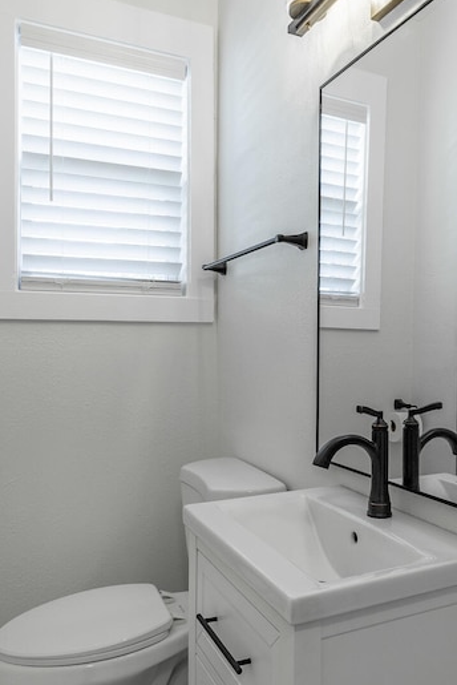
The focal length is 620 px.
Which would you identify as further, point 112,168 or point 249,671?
point 112,168

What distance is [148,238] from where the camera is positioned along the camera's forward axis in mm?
2238

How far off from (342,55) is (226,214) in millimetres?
847

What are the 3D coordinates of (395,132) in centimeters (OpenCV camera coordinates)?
(35, -45, 128)

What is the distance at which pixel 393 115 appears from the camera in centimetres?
127

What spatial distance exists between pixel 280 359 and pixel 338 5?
952 mm

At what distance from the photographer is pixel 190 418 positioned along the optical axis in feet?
7.53

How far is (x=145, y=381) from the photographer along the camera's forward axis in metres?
2.23

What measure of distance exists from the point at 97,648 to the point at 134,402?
0.84m

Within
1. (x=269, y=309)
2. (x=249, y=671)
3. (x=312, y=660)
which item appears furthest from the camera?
(x=269, y=309)

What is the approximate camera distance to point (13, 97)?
6.73 ft

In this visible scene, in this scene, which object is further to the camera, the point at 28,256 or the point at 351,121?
the point at 28,256

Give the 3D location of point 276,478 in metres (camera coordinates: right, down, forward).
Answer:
(0.15, 0.40, 1.85)

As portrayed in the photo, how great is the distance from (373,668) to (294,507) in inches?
19.5

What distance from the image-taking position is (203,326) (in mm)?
2307

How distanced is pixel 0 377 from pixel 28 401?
0.11 metres

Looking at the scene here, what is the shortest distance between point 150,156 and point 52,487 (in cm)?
118

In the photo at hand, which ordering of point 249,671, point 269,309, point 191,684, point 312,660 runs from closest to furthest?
point 312,660 → point 249,671 → point 191,684 → point 269,309

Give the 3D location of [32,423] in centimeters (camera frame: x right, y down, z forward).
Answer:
(-63, 26, 210)

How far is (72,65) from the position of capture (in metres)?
2.14

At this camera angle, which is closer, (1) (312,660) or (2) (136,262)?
(1) (312,660)

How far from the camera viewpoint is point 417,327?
121 centimetres

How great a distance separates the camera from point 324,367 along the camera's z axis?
1.56 m
